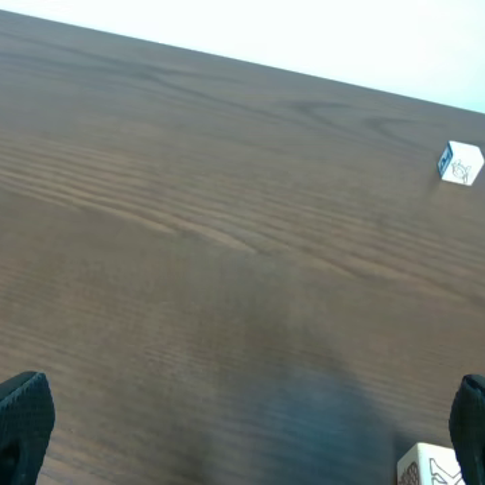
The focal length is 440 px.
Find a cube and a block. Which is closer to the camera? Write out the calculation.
Cube: at (429, 465), depth ≈ 20.0 cm
Block: at (462, 160), depth ≈ 41.8 cm
Comparison: 20.0 < 41.8
Closer to the camera: cube
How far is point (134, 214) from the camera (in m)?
0.339
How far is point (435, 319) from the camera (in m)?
0.305
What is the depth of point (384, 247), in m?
0.353
